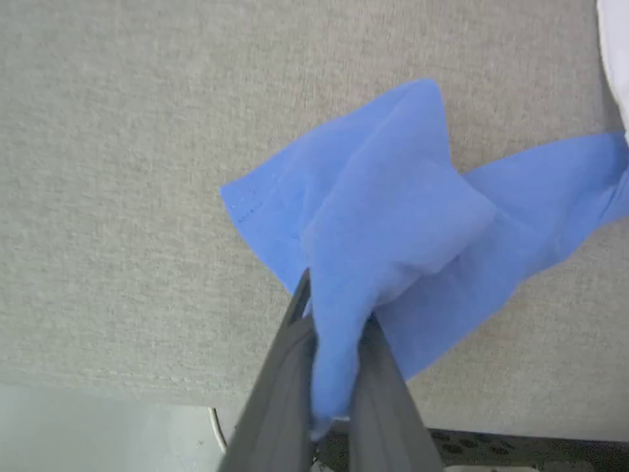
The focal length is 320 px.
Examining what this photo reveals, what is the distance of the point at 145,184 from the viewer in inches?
6.32

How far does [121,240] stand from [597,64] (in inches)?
10.54

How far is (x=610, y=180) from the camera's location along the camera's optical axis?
0.150m

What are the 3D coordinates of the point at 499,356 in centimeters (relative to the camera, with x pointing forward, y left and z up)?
(16.2, -9.6, -6.3)

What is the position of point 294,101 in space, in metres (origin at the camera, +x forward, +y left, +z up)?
(0.159, 0.010, 0.066)

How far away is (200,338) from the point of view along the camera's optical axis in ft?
0.549

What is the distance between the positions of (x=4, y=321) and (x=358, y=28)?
233 mm

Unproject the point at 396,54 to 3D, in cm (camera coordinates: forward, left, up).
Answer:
(15.9, -4.1, 9.3)

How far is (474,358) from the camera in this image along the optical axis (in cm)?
16.2

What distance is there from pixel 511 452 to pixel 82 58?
1.000ft

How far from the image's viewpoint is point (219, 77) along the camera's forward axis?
160 mm

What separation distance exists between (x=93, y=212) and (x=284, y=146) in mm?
96

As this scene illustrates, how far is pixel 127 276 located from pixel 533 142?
215 millimetres

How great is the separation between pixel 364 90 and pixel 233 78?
0.065 m

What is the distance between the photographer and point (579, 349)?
0.161 metres

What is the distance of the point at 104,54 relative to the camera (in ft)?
0.533

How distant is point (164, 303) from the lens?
0.543ft

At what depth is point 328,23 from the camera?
160 millimetres
